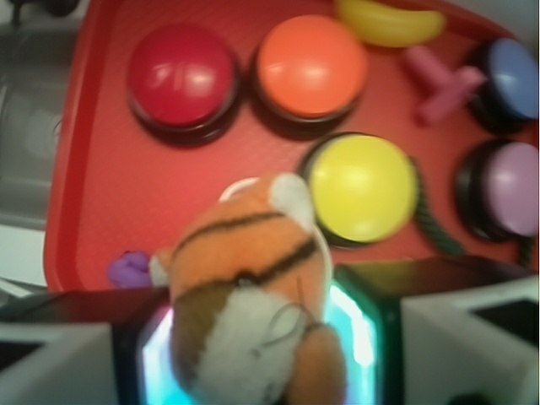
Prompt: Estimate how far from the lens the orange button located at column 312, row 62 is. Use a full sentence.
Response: As far as I can tell, the orange button located at column 312, row 62 is 17.5 centimetres from the camera.

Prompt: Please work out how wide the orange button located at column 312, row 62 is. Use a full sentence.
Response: The orange button located at column 312, row 62 has a width of 6.9 centimetres.

